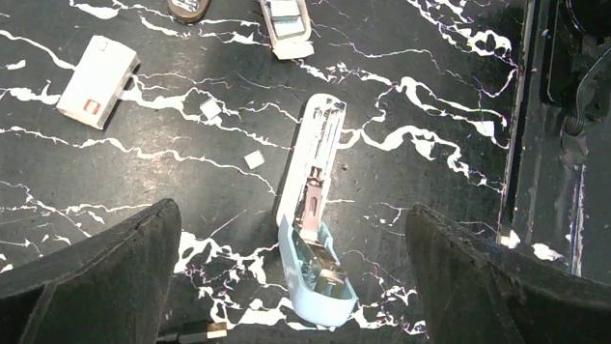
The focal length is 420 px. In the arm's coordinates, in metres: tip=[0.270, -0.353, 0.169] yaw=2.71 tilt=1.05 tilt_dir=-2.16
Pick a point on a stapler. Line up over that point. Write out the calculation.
Stapler: at (321, 292)
Where the gripper would land: (239, 214)
Gap right in the picture ≈ 0.024 m
Gap up in the picture ≈ -0.036 m
Picture right, in the arm's axes = (cos(yaw), sin(yaw)) = (cos(2.71), sin(2.71)) = (-0.908, 0.418)
Picture up, in the arm's axes = (-sin(yaw), cos(yaw)) = (-0.418, -0.908)
Move = gap right × picture right + gap up × picture up = 0.024 × (-0.908, 0.418) + (-0.036) × (-0.418, -0.908) = (-0.007, 0.043) m
Goal = tip + move = (0.270, -0.353) + (-0.007, 0.043) = (0.263, -0.310) m
Distance to move = √((-0.007)² + 0.043²) = 0.044 m
Lined up before the move (within 0.02 m)? 0.044 ≥ 0.02, so no
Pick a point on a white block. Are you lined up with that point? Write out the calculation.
White block: at (108, 62)
Where the gripper would land: (239, 214)
Gap right in the picture ≈ -0.089 m
Gap up in the picture ≈ 0.095 m
Picture right, in the arm's axes = (cos(yaw), sin(yaw)) = (cos(2.71), sin(2.71)) = (-0.908, 0.418)
Picture up, in the arm's axes = (-sin(yaw), cos(yaw)) = (-0.418, -0.908)
Move = gap right × picture right + gap up × picture up = -0.089 × (-0.908, 0.418) + 0.095 × (-0.418, -0.908) = (0.041, -0.123) m
Goal = tip + move = (0.270, -0.353) + (0.041, -0.123) = (0.311, -0.476) m
Distance to move = √(0.041² + (-0.123)²) = 0.130 m
Lined up (within 0.02 m)? 0.130 ≥ 0.02, so no
